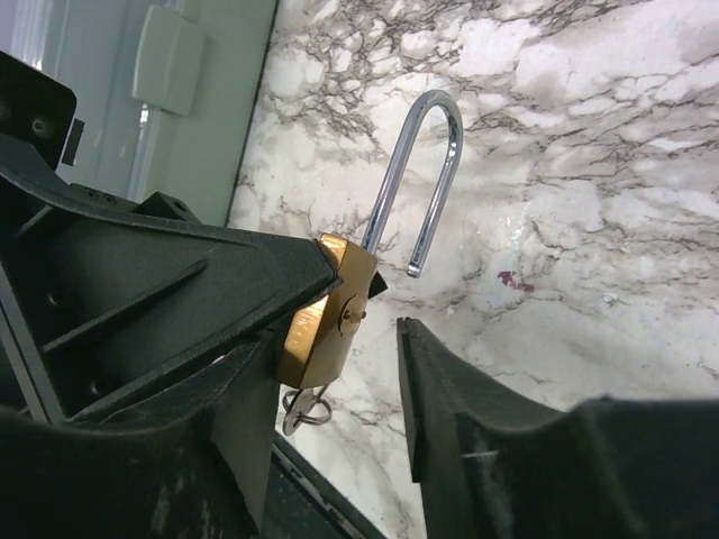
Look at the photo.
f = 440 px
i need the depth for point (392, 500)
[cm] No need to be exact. The depth is 32 cm.
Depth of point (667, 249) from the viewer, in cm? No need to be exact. 22 cm.
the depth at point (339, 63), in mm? About 417 mm from the camera.
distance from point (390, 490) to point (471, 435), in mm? The distance is about 299 mm.
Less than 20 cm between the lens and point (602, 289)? No
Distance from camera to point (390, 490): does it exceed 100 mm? Yes
